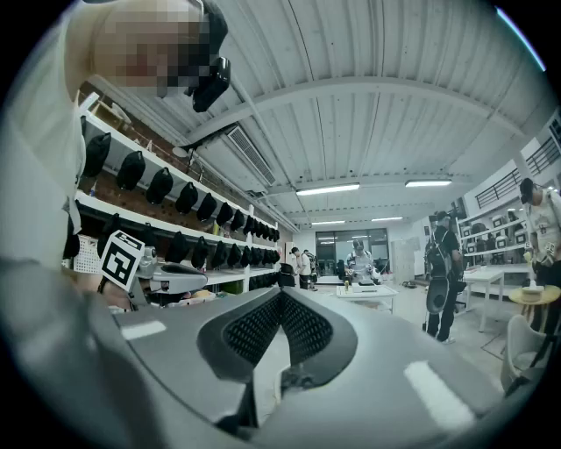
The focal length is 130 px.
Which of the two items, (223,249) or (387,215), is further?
(387,215)

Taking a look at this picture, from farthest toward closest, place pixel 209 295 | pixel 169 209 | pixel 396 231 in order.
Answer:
pixel 396 231
pixel 169 209
pixel 209 295

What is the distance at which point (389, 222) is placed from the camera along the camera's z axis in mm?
4532

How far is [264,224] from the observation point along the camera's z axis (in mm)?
2066

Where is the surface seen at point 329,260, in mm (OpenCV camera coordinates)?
(1969, 1601, 5282)

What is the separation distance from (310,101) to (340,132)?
2.000 ft

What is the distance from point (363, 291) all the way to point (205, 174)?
2783 mm

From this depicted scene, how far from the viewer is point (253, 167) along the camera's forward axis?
1.850m

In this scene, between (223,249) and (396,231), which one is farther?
(396,231)

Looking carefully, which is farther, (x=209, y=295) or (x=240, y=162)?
(x=240, y=162)

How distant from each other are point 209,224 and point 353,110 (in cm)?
241.3

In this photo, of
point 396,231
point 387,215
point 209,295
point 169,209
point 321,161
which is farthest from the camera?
point 396,231

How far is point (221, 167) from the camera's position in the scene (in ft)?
6.025

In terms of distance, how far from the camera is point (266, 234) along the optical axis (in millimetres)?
2161

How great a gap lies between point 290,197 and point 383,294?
9.645 ft

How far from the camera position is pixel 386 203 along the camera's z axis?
3480mm

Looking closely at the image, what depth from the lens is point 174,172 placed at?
2.624 feet

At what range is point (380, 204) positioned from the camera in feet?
11.704

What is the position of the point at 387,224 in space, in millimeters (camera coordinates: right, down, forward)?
(4290, 83, 4549)

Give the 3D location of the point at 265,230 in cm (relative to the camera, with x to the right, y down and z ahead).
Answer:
(-27.0, 11.4, 205.4)

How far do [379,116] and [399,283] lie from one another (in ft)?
17.949

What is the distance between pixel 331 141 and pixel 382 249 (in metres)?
5.086

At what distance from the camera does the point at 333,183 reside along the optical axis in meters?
2.513
